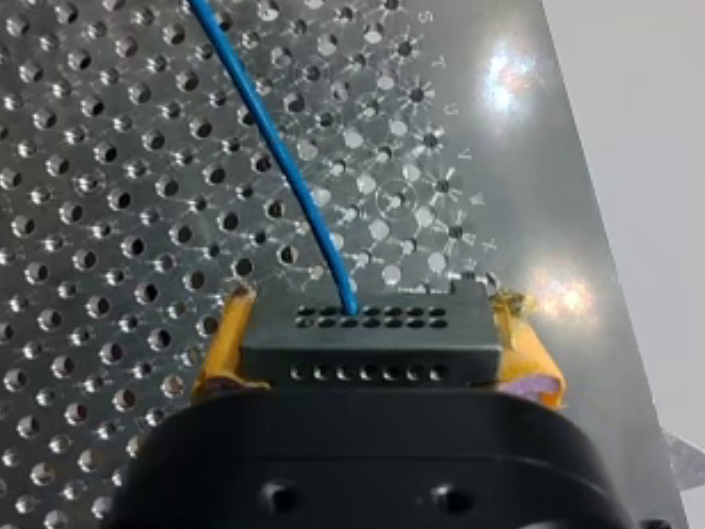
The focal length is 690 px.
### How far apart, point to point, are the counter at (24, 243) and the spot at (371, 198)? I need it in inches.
5.8

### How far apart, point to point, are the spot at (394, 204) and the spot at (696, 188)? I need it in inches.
5.5

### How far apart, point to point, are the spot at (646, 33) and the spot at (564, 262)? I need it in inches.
4.3

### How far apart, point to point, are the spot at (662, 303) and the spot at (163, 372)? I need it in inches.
8.9

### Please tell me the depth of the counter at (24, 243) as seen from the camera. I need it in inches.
11.6

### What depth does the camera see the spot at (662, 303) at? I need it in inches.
12.3

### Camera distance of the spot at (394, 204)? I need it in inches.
11.8

